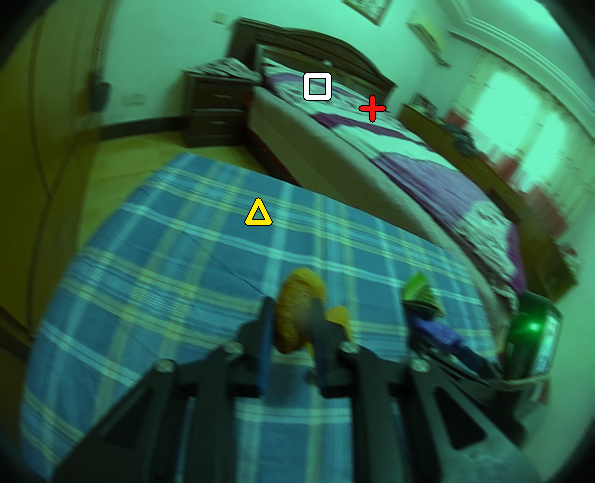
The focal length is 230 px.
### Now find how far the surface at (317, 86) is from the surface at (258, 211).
Estimated: 167.0 centimetres.

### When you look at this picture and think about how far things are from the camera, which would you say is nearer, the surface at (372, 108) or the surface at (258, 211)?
Pretty sure it's the surface at (258, 211).

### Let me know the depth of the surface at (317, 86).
142.9 centimetres.

